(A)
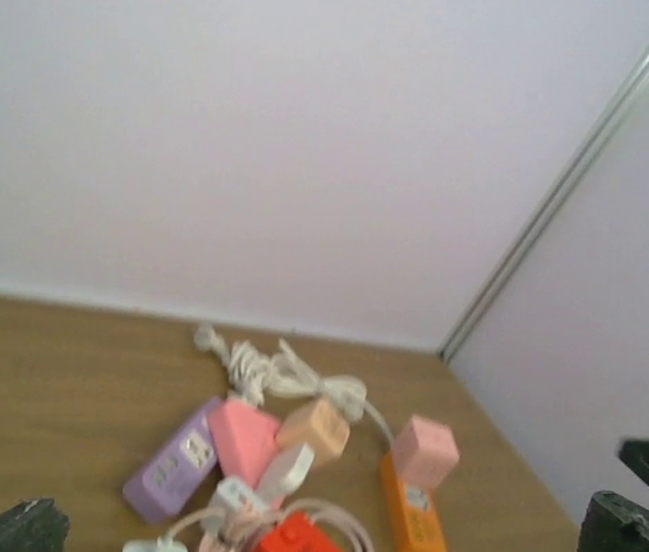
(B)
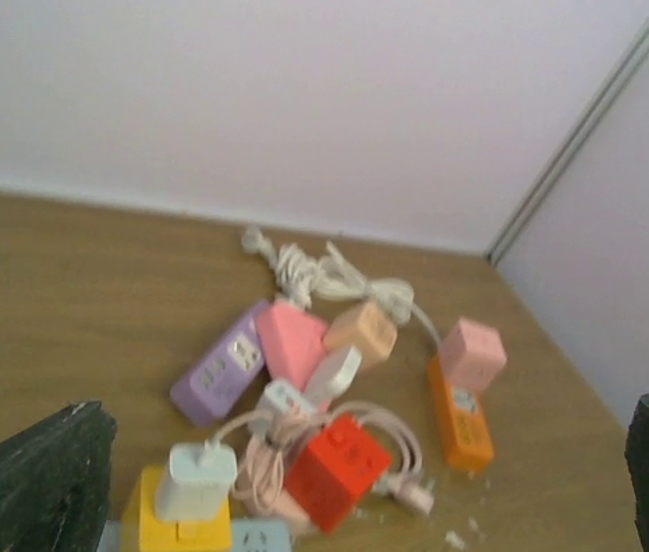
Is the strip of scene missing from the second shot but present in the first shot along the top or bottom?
Top.
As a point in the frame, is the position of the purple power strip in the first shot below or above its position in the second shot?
Below.
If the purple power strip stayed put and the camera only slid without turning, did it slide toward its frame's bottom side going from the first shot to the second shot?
Yes.
